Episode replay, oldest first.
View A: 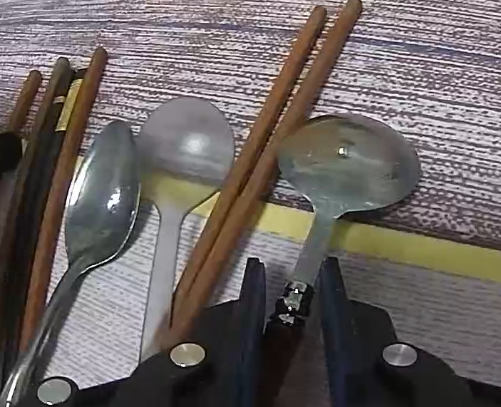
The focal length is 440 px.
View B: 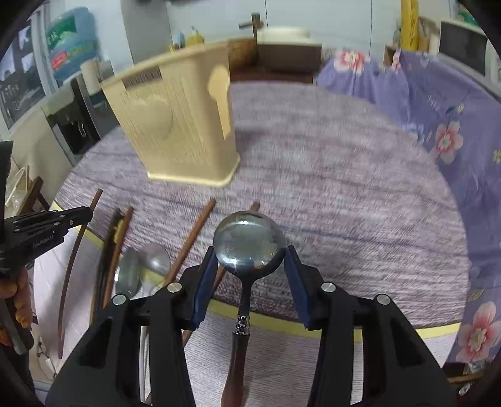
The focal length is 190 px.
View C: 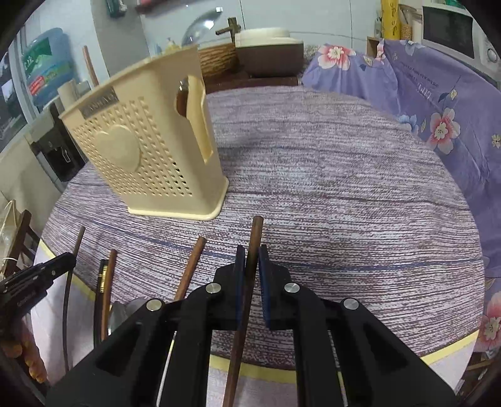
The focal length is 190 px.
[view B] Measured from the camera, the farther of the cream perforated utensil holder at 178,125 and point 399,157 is point 399,157.
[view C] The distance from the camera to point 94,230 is 0.206 metres.
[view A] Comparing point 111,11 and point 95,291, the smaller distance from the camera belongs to point 95,291.
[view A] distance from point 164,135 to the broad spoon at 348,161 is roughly 0.064 metres
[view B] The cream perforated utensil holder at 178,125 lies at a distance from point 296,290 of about 0.172 metres.
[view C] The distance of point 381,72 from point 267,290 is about 0.803 metres.
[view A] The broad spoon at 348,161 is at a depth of 0.136 metres.
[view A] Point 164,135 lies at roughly 0.152 metres from the camera.
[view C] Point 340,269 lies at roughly 0.139 metres from the camera.
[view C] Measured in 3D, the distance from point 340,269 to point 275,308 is 0.096 metres.
